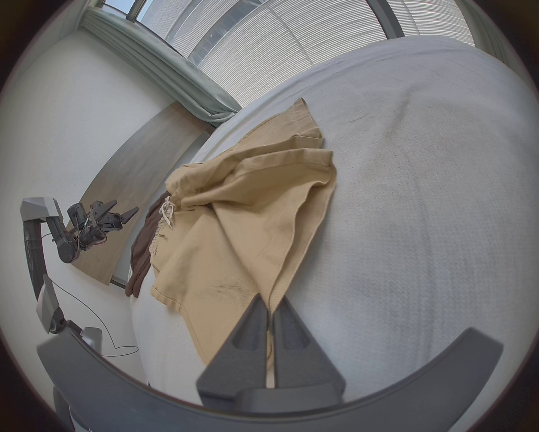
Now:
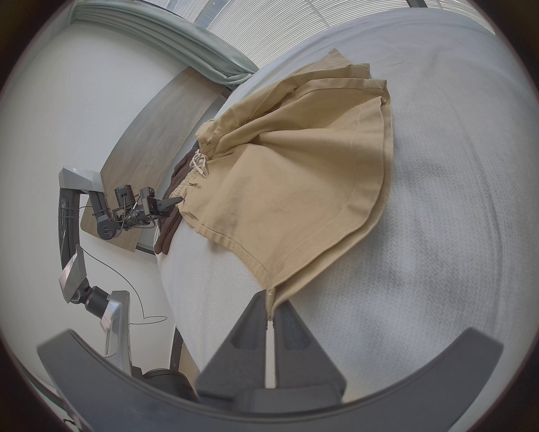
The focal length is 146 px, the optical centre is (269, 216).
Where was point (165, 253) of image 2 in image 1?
[135, 296]
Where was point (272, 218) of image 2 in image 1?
[207, 302]
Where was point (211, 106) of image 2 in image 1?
[193, 143]
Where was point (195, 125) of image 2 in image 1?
[176, 161]
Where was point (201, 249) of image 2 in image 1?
[162, 306]
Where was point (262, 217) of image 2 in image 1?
[201, 298]
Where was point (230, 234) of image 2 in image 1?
[179, 304]
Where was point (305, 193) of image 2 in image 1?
[231, 287]
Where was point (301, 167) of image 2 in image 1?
[233, 257]
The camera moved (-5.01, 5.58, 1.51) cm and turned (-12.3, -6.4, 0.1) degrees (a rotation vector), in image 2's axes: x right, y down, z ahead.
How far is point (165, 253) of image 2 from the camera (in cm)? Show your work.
Match in image 1: (135, 296)
Lens distortion: too large to triangulate
Depth ≈ 41.6 cm
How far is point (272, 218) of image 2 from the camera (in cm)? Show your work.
Match in image 1: (207, 302)
Lens distortion: too large to triangulate
Depth ≈ 13.7 cm
